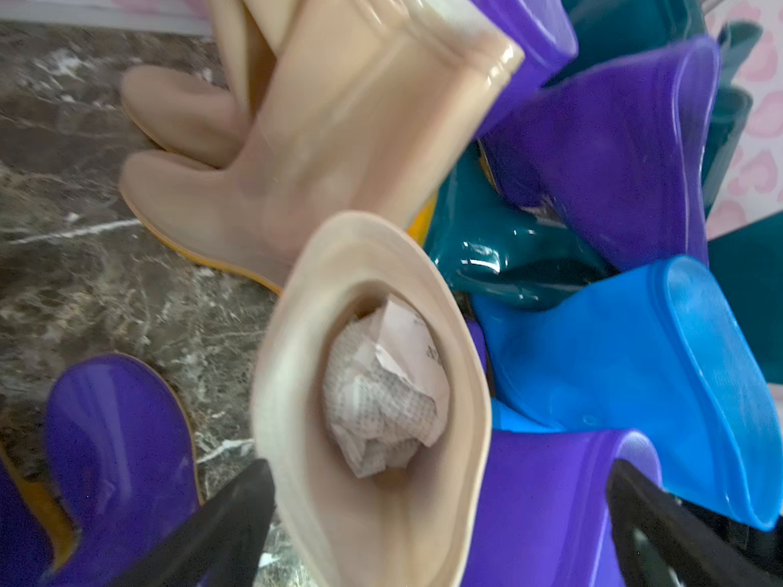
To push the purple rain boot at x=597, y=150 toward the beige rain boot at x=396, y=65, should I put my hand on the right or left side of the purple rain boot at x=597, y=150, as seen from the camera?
Right
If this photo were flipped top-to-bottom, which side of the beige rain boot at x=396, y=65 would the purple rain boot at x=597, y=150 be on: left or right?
Right
